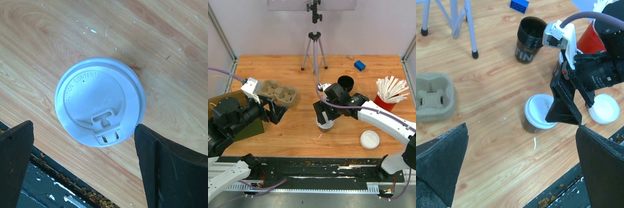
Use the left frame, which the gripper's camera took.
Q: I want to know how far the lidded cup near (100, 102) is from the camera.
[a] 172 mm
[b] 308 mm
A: [a] 172 mm
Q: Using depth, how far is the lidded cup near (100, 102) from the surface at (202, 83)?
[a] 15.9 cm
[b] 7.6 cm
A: [a] 15.9 cm
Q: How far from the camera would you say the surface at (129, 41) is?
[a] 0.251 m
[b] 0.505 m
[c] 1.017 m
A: [a] 0.251 m
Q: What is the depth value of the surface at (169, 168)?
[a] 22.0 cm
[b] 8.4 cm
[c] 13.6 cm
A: [b] 8.4 cm
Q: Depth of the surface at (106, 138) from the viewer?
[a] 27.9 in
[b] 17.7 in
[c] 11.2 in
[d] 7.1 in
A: [d] 7.1 in
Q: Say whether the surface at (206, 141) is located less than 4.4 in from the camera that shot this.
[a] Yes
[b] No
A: [b] No
